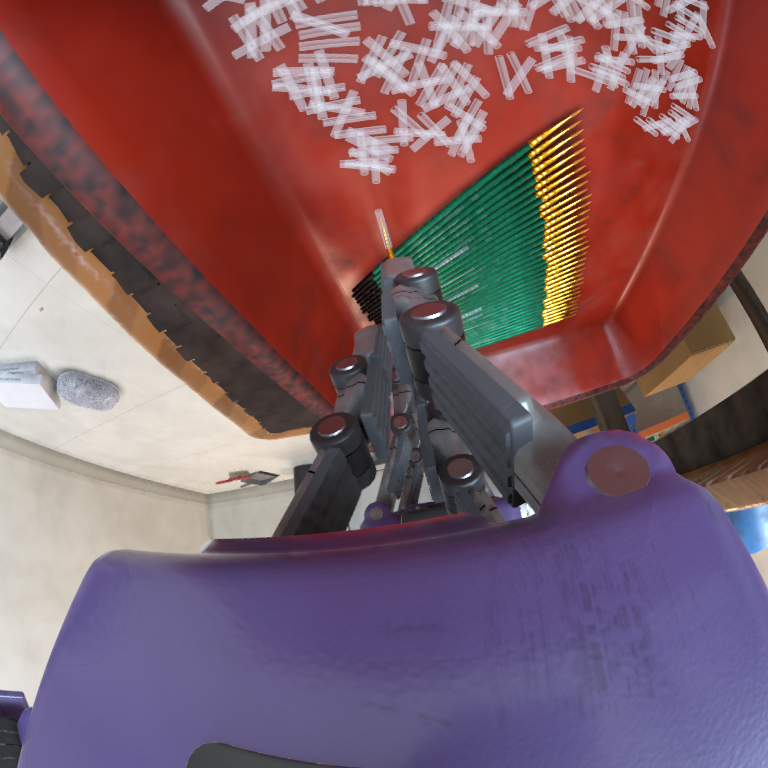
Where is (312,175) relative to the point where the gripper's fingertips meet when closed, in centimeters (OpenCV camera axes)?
(-4.1, -9.5, 0.8)

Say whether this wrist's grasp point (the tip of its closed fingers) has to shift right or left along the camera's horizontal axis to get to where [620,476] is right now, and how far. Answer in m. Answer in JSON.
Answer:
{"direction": "right", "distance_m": 0.021}

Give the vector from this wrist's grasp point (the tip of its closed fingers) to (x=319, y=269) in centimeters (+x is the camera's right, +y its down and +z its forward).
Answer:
(-4.5, -6.2, 6.7)

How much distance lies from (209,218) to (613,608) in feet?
0.50

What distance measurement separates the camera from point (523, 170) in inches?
6.44

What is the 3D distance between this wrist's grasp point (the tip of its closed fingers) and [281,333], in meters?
0.07

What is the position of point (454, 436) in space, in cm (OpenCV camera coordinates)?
(2.6, 2.0, 12.9)

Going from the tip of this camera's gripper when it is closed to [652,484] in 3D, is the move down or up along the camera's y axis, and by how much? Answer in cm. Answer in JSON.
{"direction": "down", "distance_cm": 2.1}

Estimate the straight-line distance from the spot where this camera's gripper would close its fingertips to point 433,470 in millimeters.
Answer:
52

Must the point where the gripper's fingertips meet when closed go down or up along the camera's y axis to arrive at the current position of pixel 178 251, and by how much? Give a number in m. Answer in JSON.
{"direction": "up", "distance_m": 0.036}

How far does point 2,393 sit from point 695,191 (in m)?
1.79

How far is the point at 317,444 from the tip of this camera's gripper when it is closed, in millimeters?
62

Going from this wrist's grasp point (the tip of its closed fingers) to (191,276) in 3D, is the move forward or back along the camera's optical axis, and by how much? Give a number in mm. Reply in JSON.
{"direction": "back", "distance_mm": 34}

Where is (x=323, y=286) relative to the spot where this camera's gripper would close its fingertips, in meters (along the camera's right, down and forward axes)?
(-0.044, -0.054, 0.077)

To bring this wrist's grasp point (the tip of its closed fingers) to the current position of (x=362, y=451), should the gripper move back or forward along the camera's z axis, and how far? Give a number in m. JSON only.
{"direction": "back", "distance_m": 0.046}

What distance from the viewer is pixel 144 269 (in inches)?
7.16

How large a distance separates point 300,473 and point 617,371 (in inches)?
93.21

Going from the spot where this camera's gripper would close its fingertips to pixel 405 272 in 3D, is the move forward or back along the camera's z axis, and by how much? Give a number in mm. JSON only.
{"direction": "back", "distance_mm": 33}

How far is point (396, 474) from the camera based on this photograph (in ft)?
0.65

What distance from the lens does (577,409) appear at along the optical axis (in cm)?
98.9
